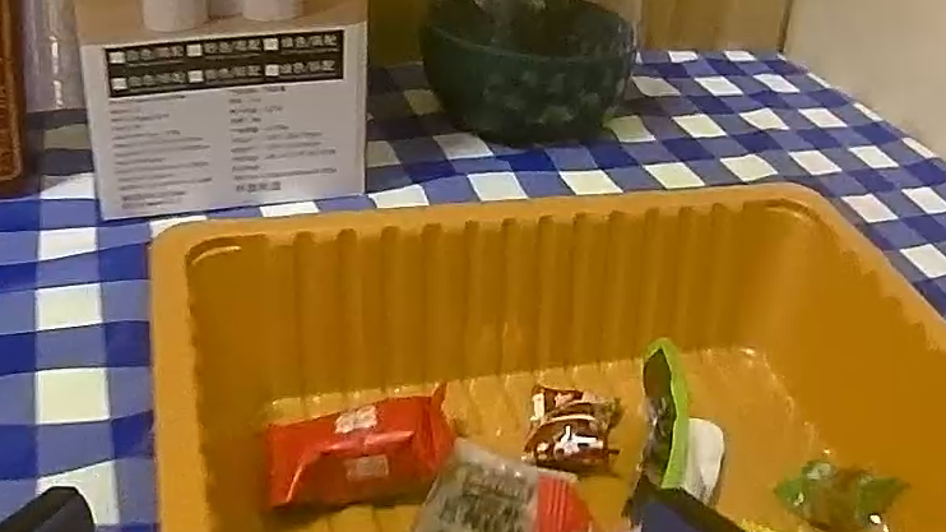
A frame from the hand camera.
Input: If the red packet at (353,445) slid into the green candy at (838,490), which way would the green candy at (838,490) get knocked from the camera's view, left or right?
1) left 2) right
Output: 2
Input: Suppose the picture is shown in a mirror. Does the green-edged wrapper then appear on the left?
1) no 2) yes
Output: 2
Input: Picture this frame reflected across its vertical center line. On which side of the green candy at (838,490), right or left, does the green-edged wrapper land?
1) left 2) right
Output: 2
